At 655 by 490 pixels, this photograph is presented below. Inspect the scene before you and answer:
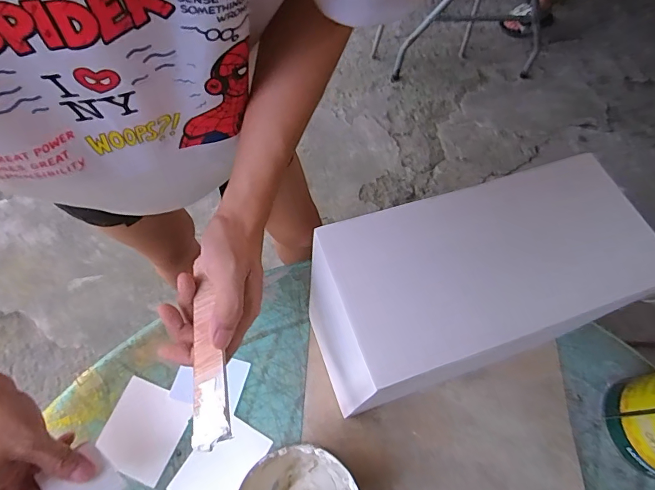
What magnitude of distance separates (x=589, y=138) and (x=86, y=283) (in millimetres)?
1756

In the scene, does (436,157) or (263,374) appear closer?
(263,374)

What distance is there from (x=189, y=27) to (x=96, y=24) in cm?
5.3

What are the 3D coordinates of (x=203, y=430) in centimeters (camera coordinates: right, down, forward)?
(-8.0, 11.9, 27.0)

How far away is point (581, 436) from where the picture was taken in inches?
18.42

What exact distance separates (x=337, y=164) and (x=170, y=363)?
110.7 cm

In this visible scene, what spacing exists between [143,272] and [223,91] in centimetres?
101.1

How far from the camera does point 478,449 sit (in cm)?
44.6

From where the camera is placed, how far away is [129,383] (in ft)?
1.480

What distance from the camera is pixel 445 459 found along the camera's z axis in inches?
17.35

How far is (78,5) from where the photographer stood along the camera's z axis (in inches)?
8.73

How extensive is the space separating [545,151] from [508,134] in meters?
0.143

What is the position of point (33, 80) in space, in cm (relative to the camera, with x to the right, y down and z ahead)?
(-18.6, -10.4, 26.6)

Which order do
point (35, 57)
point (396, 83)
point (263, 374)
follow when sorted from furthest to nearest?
point (396, 83) → point (263, 374) → point (35, 57)

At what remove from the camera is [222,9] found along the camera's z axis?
0.846 ft

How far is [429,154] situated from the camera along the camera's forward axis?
1.512 meters

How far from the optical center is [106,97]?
29.0cm

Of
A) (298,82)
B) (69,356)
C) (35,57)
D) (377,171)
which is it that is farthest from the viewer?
(377,171)

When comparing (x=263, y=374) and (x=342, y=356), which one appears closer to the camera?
(x=342, y=356)

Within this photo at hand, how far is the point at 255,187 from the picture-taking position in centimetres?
34.2

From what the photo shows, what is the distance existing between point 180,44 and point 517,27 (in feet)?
6.355

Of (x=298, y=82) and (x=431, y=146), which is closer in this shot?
(x=298, y=82)

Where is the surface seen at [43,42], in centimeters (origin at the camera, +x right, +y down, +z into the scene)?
(-16.4, -11.7, 24.2)
